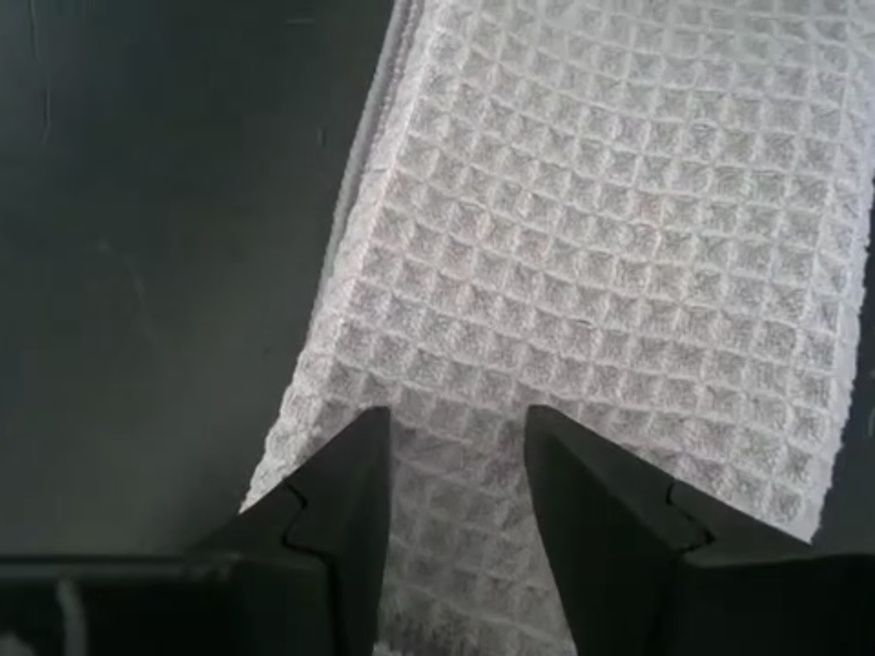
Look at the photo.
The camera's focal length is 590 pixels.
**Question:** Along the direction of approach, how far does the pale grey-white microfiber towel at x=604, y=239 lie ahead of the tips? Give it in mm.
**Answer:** 25 millimeters.

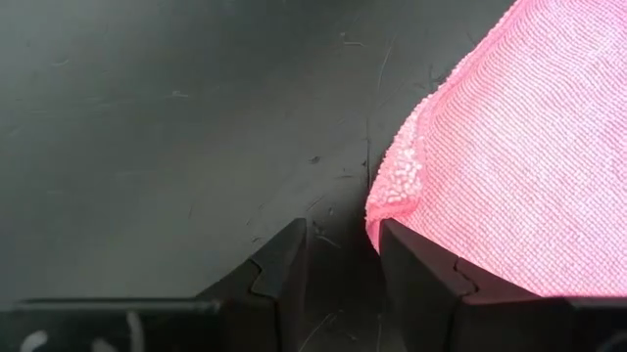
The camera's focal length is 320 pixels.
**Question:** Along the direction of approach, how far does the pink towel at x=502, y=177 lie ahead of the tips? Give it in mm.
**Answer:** 30 millimeters.

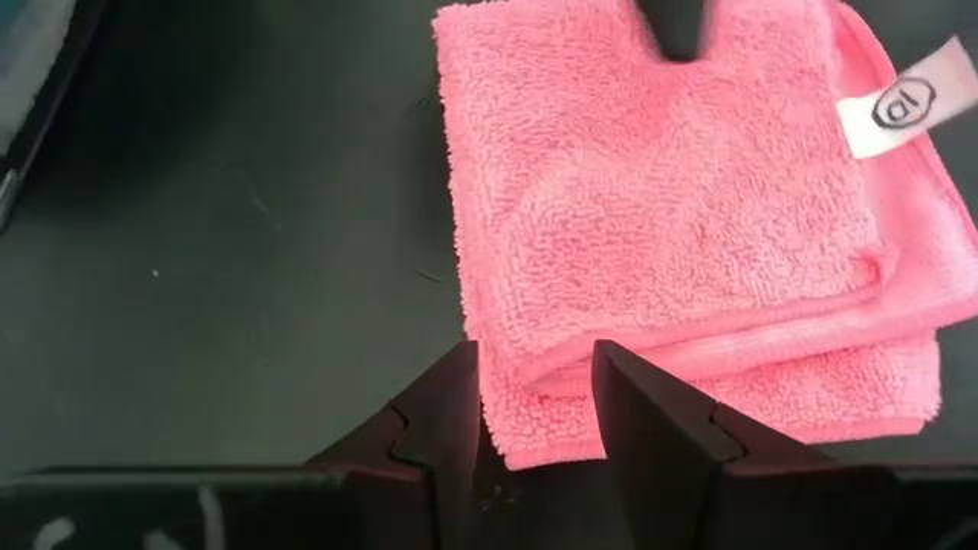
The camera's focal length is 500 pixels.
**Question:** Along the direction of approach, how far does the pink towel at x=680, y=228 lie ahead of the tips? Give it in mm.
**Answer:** 49 millimeters.

